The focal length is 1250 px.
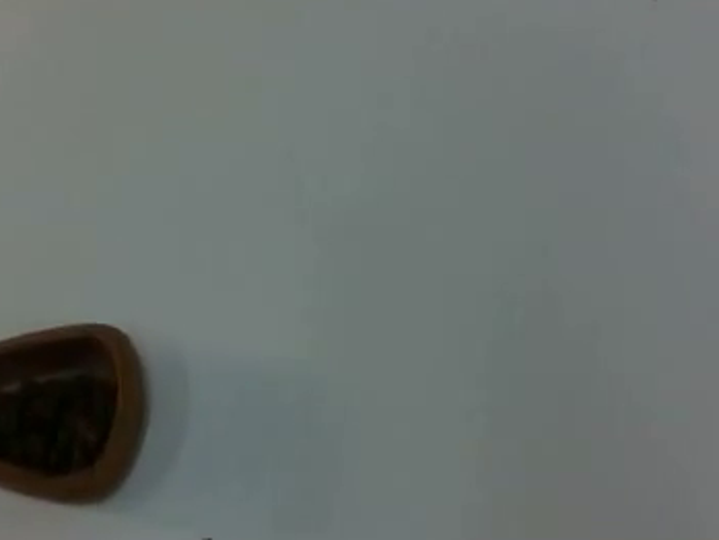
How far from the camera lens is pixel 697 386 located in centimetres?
50.4

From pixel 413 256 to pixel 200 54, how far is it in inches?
6.02

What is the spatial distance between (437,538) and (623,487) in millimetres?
73

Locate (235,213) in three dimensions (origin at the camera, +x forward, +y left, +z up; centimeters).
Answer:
(55.7, 5.5, 2.5)

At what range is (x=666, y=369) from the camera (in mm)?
508

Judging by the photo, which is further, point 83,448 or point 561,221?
point 561,221

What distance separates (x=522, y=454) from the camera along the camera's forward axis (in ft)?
1.612

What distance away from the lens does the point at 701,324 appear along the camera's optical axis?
51.9cm

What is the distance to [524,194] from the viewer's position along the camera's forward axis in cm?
55.6

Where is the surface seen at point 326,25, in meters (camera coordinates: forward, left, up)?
(0.612, 0.016, 0.116)

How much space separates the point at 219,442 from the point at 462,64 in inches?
8.51

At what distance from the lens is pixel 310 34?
61.1 cm

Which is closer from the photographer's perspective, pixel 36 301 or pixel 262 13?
pixel 36 301

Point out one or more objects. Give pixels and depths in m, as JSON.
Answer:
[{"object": "cup", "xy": [29, 413], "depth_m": 0.502}]

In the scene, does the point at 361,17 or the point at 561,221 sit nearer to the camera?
the point at 561,221

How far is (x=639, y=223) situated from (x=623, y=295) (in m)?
0.037

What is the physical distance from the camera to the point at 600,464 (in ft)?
1.601

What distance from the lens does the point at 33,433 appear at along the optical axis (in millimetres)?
496
